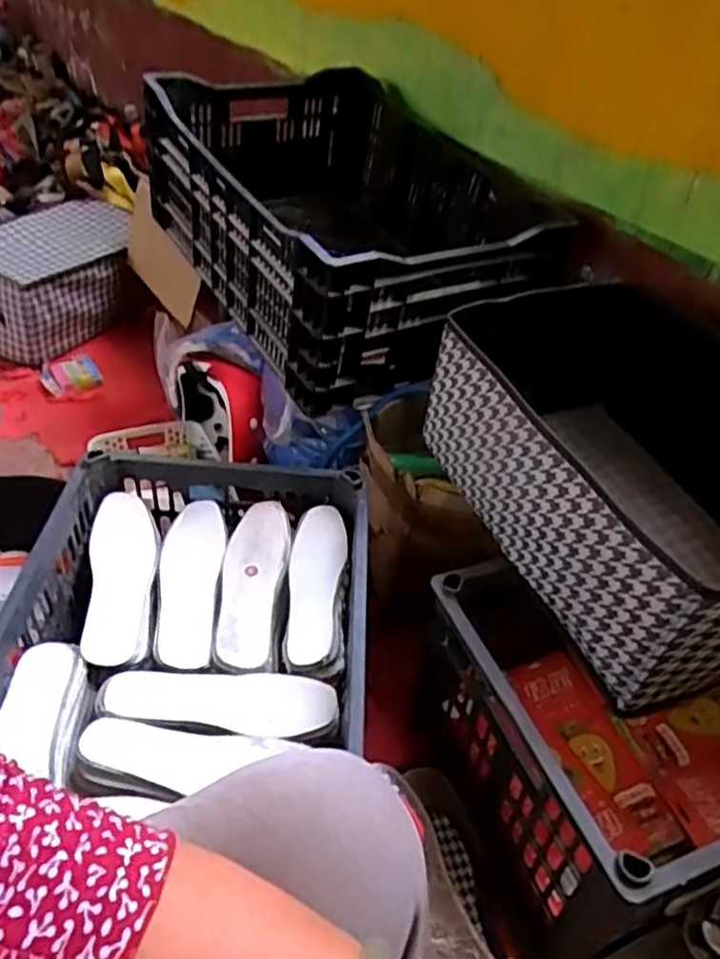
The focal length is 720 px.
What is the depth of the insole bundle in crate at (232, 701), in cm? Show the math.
Endpoints: (99, 691), (338, 710)
True size ≈ 23.5 cm
Apparent size = √((338 − 99)² + (710 − 691)²) = 240 px
Distance from the camera = focal length × true size ÷ apparent size = 720 × 23.5 ÷ 240 = 70.5 cm
